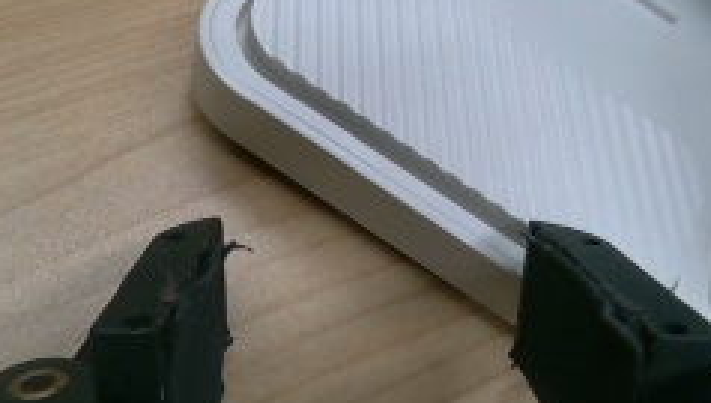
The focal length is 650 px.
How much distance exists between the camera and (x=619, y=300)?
7.5cm

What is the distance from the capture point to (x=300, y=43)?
0.388 ft

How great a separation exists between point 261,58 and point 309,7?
0.016 m

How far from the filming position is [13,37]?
0.394 feet

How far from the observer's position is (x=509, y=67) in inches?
5.04

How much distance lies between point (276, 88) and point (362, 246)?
1.30 inches

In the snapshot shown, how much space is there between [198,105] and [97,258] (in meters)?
0.036

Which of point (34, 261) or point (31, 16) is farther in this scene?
point (31, 16)

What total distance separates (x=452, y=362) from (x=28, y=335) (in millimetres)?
72

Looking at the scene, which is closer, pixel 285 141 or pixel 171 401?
pixel 171 401

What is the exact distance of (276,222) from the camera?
0.390ft

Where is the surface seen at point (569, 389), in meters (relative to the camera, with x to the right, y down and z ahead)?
(0.027, 0.024, 0.082)

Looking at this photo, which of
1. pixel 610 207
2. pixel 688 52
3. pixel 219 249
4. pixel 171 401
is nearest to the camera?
pixel 171 401

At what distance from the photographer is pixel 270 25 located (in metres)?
0.118

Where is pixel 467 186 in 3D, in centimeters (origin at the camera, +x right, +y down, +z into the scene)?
(1.9, -0.3, 11.5)

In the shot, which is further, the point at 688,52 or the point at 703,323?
the point at 688,52

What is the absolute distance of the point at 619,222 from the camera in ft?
0.361

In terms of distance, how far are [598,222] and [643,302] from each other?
0.035m

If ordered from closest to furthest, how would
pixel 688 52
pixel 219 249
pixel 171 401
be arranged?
pixel 171 401 < pixel 219 249 < pixel 688 52

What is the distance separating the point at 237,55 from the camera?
11.6 cm

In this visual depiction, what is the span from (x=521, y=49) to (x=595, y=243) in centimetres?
5.1

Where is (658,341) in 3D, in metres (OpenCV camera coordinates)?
(0.030, 0.014, 0.067)

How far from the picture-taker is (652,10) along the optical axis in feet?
0.550
